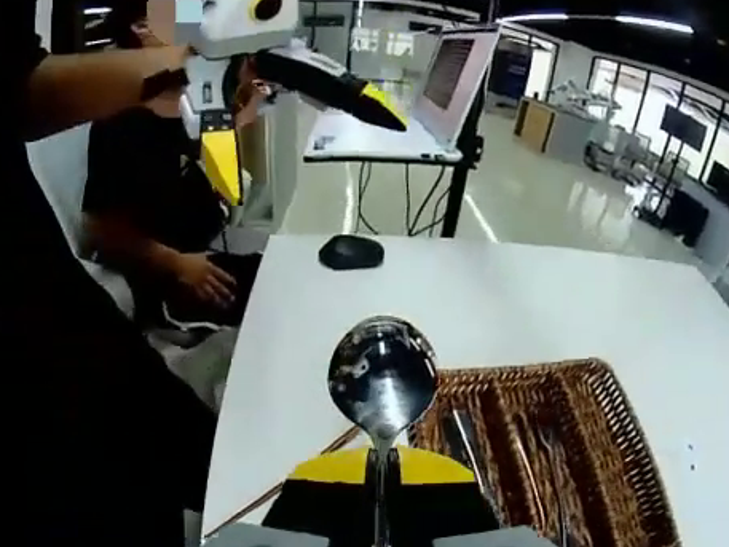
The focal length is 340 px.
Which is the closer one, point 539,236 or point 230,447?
point 230,447

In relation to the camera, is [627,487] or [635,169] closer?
[627,487]

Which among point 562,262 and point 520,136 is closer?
point 562,262

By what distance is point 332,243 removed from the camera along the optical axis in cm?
52.0

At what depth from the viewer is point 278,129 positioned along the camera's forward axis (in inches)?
74.04

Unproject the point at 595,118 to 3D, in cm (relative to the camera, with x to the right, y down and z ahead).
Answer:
(359.6, -253.6, 398.7)

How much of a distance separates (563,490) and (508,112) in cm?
692.1

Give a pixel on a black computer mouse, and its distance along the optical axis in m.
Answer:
(351,252), 0.514 m

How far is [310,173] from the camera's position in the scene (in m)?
2.849

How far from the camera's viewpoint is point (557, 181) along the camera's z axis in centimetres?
354.4

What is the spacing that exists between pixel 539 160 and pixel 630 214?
60.10 inches

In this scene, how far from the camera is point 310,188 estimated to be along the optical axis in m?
2.594

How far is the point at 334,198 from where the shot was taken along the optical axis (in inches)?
97.73

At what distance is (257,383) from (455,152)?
0.472 m

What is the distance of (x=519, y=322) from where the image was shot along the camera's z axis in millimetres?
448

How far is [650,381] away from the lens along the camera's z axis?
0.360 meters

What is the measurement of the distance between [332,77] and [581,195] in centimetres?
407.4

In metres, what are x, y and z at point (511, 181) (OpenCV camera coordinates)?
(1.542, -1.005, 3.247)
